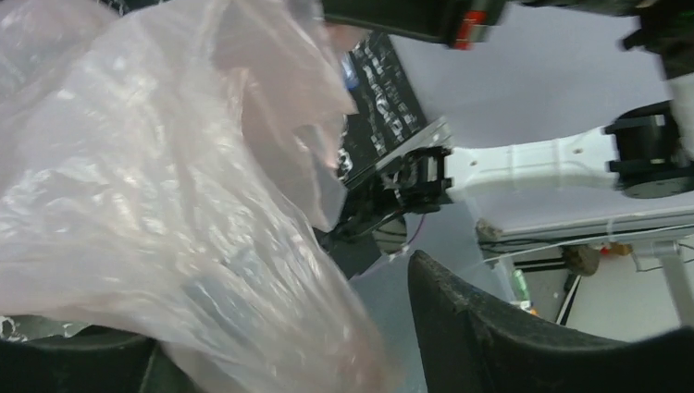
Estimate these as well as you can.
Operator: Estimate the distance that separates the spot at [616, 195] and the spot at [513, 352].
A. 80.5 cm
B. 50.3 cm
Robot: A. 80.5 cm
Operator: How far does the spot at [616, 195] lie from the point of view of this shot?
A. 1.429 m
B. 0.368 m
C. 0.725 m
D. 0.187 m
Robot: C. 0.725 m
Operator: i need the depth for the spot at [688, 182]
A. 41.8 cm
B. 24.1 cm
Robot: A. 41.8 cm
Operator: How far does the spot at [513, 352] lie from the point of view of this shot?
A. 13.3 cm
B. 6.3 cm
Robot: B. 6.3 cm
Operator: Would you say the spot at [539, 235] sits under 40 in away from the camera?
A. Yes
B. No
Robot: A. Yes
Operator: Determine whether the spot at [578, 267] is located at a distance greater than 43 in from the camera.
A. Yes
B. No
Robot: A. Yes
